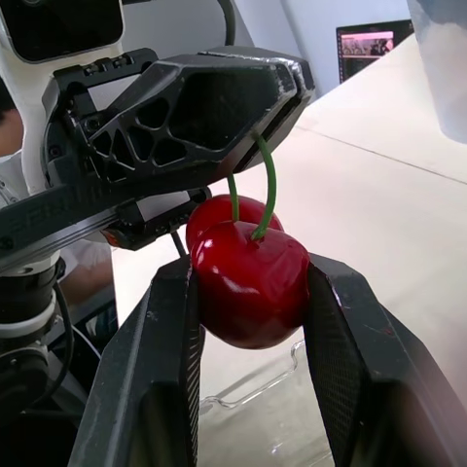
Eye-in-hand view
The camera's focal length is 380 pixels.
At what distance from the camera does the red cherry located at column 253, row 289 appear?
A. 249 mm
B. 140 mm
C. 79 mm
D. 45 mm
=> C.
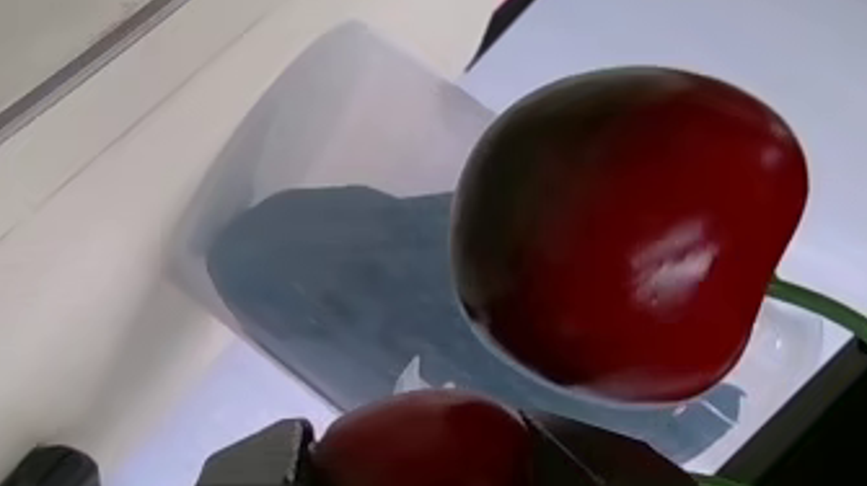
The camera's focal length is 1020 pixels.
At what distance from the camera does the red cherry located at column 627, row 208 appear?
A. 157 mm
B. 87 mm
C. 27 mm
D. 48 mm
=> B.
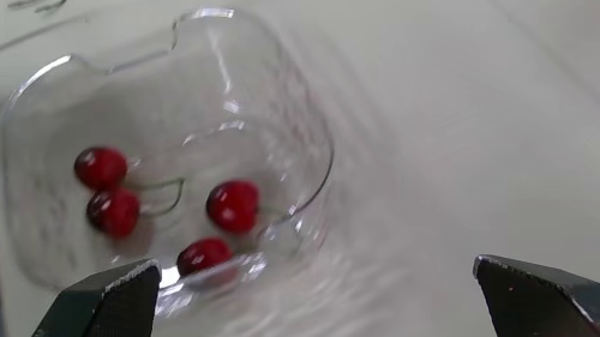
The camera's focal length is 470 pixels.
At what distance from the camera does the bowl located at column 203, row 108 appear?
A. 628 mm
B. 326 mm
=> B.
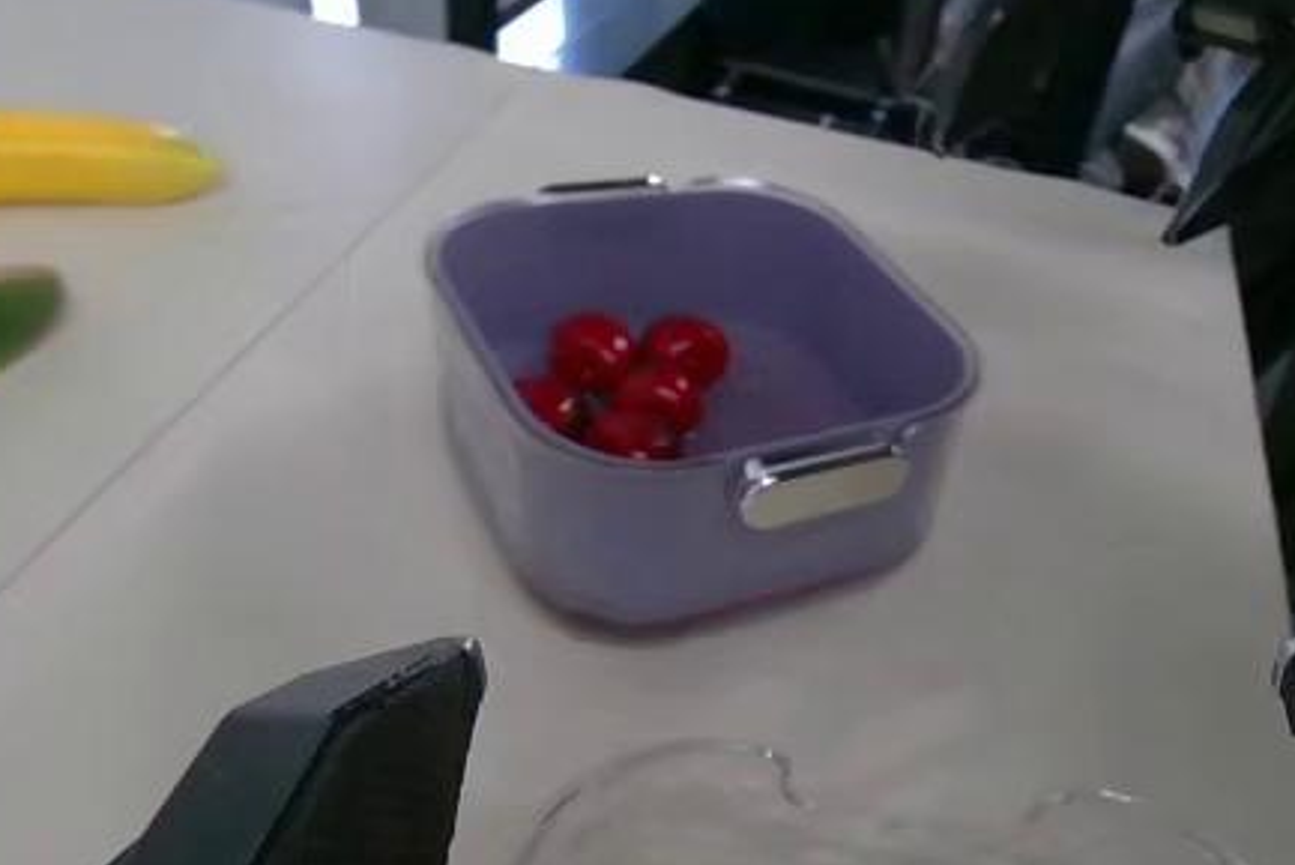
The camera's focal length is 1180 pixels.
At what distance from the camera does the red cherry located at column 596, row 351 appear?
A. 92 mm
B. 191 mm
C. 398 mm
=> C.
